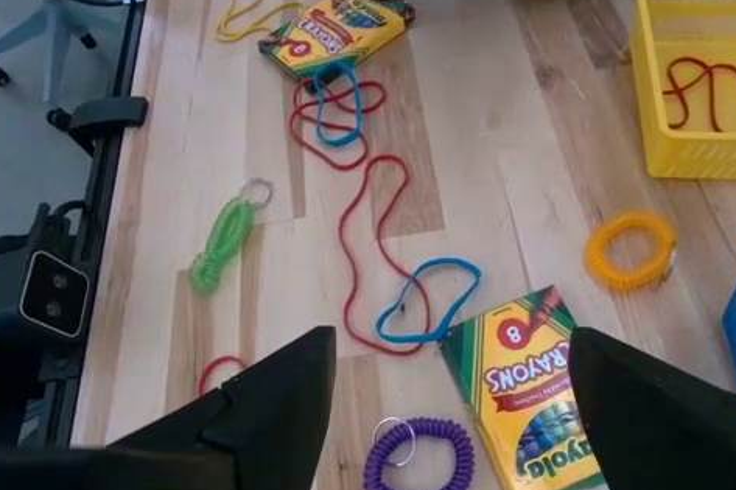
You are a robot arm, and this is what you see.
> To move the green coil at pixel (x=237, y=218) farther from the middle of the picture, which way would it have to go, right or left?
Left
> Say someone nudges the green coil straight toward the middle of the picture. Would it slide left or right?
Right
